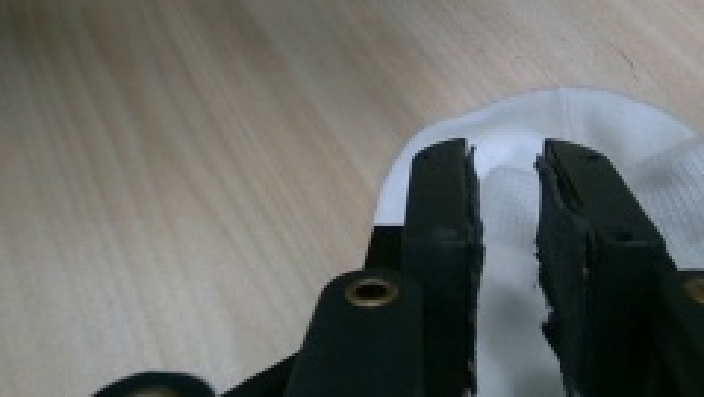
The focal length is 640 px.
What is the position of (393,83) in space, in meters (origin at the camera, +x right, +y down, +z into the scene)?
(0.011, -0.029, 0.162)

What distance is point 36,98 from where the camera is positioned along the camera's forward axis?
17.9 centimetres

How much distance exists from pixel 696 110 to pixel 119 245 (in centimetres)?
14.1

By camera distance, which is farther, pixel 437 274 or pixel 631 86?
pixel 631 86

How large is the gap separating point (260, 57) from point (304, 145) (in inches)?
1.19

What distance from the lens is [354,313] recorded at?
0.219 ft

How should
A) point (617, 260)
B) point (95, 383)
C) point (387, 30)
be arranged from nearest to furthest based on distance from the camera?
point (617, 260) < point (95, 383) < point (387, 30)

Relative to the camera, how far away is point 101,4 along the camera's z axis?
18.8 centimetres

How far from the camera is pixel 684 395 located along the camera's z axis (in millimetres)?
58

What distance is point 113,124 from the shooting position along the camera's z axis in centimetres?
17.1

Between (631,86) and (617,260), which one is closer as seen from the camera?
(617,260)

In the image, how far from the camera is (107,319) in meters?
0.151

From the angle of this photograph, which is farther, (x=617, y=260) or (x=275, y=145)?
(x=275, y=145)

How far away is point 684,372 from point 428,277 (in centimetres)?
2.8

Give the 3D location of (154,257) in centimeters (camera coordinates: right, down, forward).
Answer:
(-4.4, 1.3, 15.5)

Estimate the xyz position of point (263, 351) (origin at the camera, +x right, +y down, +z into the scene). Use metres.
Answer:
(-0.018, 0.032, 0.142)

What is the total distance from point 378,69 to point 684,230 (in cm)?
9.3

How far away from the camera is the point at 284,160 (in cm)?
15.9

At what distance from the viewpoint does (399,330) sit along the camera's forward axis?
0.063m

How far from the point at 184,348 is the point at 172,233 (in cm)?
2.7

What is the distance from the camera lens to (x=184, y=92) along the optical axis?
6.76 inches

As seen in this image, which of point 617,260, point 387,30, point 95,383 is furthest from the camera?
point 387,30
